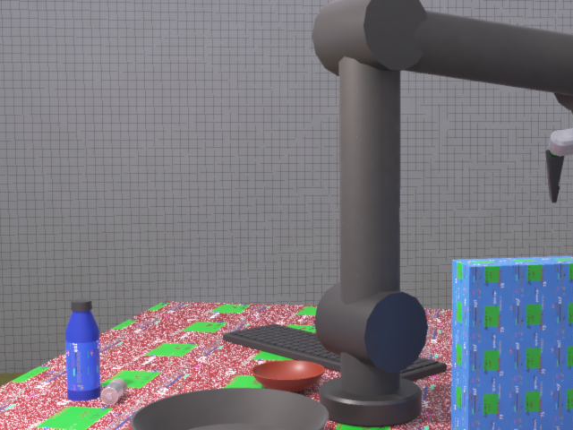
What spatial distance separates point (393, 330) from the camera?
112.1cm

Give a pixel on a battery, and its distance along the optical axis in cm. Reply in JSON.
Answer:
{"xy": [114, 391], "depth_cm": 122.8}

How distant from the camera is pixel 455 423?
109.4 centimetres

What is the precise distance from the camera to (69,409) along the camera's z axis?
1212 millimetres

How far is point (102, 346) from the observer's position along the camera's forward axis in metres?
1.595

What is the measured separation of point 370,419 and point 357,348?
9.5cm

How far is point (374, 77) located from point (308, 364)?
1.603 feet

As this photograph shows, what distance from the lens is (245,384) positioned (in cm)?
132.6

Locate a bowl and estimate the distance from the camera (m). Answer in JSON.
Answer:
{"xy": [287, 372], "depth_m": 1.350}

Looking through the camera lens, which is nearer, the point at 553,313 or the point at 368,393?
the point at 553,313

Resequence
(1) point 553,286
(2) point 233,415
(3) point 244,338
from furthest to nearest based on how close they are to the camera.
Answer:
(3) point 244,338 > (2) point 233,415 > (1) point 553,286

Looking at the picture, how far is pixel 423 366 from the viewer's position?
136.1cm

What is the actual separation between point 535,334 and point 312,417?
11.73 inches

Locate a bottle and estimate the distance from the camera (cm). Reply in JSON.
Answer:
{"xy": [82, 353], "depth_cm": 124.7}

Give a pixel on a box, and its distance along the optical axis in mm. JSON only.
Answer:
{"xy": [521, 343], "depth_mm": 1047}

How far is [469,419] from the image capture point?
1.045 metres

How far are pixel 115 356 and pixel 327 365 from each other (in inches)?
15.19

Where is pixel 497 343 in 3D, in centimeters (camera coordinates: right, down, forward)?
(26.1, 15.9, 104.3)

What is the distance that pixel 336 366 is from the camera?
139.5 centimetres

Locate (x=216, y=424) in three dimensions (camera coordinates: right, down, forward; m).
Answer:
(-0.093, 0.277, 1.126)

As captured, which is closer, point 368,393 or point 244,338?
point 368,393
